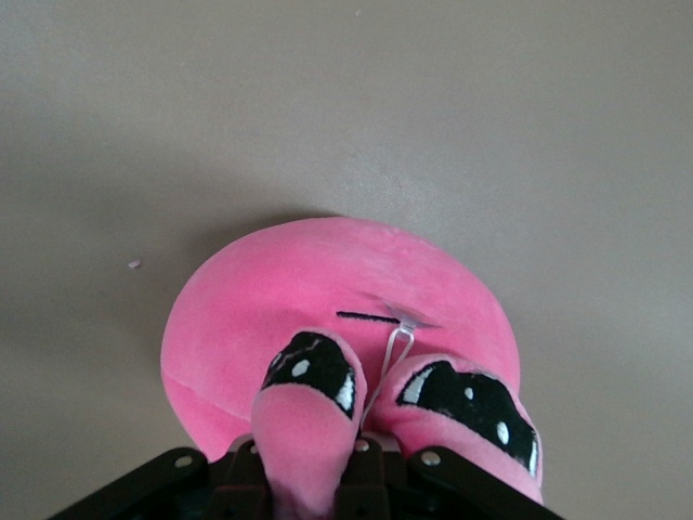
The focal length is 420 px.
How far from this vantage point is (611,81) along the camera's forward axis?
0.281 metres

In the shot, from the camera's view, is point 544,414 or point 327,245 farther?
point 544,414

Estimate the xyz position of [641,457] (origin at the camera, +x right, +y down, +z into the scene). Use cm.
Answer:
(24.2, 16.2, 34.4)

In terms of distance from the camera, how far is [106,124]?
0.776 feet

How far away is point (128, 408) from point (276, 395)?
0.659ft

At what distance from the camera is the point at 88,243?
0.246m

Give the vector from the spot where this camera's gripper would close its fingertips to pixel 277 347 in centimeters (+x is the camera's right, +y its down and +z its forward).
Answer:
(-2.2, -2.1, 2.8)

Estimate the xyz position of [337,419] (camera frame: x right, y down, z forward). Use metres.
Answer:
(-0.003, 0.043, 0.113)

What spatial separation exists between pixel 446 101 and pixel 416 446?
0.214m

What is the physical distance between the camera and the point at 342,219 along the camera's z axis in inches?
9.08

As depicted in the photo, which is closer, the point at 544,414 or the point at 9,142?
the point at 9,142

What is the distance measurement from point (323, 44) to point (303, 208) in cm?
9.8

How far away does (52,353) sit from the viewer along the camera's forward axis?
254mm

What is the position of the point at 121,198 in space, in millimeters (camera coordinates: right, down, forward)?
(-134, -37, 245)

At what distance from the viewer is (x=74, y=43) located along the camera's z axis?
0.746 ft

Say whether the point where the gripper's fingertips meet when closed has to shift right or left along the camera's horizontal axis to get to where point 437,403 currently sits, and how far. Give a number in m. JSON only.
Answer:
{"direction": "right", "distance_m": 0.041}

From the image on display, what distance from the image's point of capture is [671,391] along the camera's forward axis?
33.7 centimetres

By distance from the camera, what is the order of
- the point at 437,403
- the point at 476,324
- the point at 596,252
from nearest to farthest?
the point at 437,403
the point at 476,324
the point at 596,252

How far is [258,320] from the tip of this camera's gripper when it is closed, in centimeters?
5.6

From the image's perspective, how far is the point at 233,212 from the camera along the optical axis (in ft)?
0.842

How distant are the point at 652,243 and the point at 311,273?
0.878ft

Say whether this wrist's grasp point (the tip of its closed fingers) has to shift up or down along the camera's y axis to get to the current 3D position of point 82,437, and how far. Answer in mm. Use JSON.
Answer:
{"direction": "down", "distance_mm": 53}

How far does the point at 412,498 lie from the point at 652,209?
303mm

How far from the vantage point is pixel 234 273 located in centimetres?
20.5

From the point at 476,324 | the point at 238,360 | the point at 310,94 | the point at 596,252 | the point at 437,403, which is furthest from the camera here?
the point at 596,252

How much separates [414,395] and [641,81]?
0.283 metres
